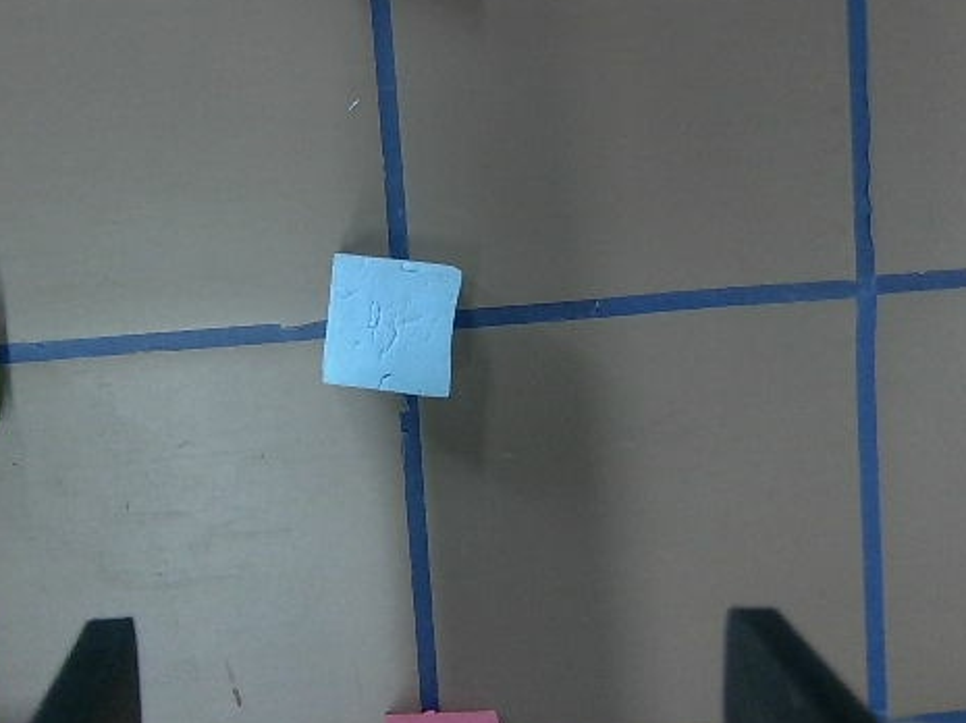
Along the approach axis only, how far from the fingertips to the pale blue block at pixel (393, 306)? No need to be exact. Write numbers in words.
Three hundred millimetres.
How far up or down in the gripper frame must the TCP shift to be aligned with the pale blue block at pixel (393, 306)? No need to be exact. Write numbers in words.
Up seventeen millimetres.
